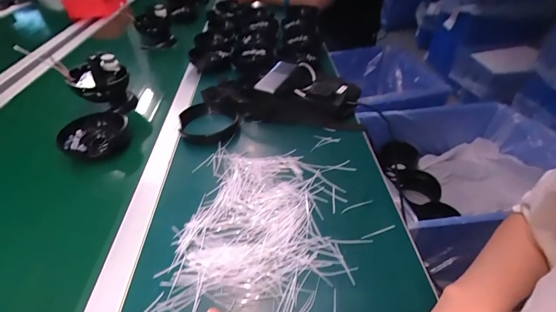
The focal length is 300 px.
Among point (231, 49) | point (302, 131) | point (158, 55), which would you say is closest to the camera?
point (302, 131)

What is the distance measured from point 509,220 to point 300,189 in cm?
26.5

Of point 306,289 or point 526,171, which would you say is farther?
point 526,171

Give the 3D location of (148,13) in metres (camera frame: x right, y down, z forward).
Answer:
(-0.415, -0.459, 0.957)

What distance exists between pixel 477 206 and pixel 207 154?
78.1 centimetres

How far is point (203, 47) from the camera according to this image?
0.865m

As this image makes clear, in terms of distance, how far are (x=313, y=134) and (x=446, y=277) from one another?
0.414m

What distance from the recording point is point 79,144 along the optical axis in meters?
0.528

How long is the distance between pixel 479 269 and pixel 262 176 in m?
0.296

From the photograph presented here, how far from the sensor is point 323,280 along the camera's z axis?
1.137ft

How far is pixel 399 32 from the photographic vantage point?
2.099 metres

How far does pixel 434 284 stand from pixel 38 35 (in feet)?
6.851

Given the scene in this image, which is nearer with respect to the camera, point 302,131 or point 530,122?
point 302,131

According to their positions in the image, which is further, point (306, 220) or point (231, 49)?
point (231, 49)

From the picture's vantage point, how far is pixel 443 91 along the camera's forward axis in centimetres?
99.4

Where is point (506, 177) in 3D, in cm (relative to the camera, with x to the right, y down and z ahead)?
(70.0, 6.5, 91.3)

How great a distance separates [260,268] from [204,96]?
0.420 metres

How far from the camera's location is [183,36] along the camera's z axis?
0.969 metres

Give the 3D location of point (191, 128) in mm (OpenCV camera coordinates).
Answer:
(-169, -54, 582)

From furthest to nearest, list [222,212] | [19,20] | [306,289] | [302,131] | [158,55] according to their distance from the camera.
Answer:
[19,20]
[158,55]
[302,131]
[222,212]
[306,289]

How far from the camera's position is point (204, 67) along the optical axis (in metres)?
0.769

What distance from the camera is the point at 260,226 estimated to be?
40.5 cm

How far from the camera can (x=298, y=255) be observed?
0.368m
